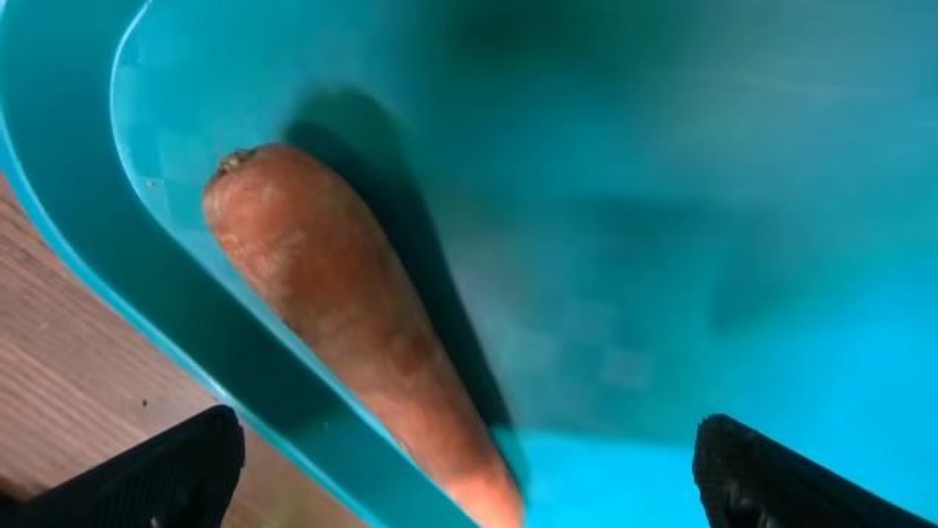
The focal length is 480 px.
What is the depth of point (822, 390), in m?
0.118
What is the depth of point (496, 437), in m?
0.139
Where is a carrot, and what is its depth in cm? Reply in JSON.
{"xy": [295, 226], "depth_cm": 8.6}
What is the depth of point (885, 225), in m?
0.097
